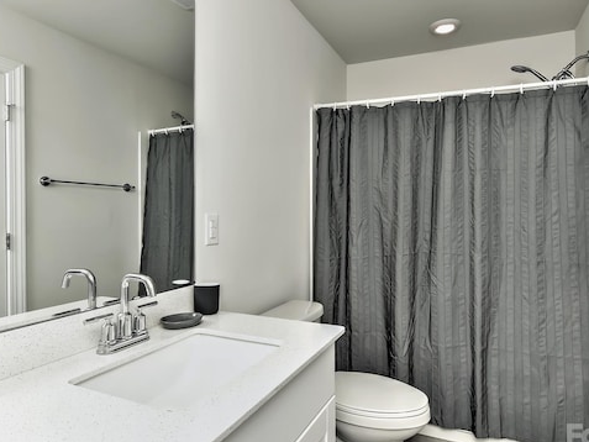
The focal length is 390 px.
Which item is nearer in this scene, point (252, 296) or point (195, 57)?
point (195, 57)

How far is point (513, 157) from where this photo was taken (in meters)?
1.98

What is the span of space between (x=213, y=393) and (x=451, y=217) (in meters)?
1.66

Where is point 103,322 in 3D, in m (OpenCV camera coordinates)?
(-0.54, 0.29, 1.10)

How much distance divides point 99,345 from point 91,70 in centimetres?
75

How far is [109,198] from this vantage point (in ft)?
3.83

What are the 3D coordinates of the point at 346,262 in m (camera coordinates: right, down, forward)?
(0.31, 0.25, 2.33)

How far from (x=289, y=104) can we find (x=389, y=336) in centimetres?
141

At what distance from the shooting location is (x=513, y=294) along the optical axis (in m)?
1.94

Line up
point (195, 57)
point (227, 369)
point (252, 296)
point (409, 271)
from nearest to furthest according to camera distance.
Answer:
1. point (227, 369)
2. point (195, 57)
3. point (252, 296)
4. point (409, 271)

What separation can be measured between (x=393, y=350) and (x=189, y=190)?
1.44 metres

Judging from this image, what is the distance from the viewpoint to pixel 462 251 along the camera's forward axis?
205cm

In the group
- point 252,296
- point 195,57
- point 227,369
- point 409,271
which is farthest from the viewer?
point 409,271

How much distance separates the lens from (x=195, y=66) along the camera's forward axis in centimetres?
149

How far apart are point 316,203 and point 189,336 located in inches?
54.4

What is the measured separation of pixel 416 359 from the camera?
2.11 meters

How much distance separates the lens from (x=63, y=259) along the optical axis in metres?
1.02

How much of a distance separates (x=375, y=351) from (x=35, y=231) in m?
1.81

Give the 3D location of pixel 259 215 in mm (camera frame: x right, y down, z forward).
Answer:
(-164, -24, 1881)

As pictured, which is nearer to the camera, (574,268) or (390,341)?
(574,268)

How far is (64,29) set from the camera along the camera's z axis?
3.44 ft

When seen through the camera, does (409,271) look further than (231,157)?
Yes

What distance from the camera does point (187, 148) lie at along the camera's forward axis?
1.47m
